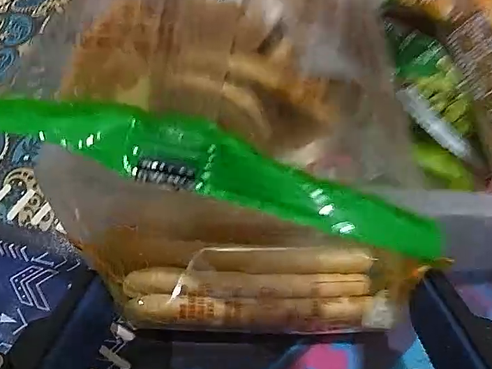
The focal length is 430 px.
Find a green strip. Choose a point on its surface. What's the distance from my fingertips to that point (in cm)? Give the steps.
Where the fingertips would meet: pixel (262, 271), depth: about 13.1 cm
Green strip: pixel (120, 135), depth: about 6.4 cm
Forward = object depth - fingertip depth = 6.4 - 13.1 = -6.7 cm
Right of the fingertips: about -2.2 cm
Down from the fingertips: about -3.8 cm
Distance = sqrt(forward^2 + right^2 + down^2) = sqrt((-6.7)^2 + (-2.2)^2 + (-3.8)^2) = 8.0 cm
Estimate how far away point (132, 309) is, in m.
0.106
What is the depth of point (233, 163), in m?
0.063
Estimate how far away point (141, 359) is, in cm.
11.7
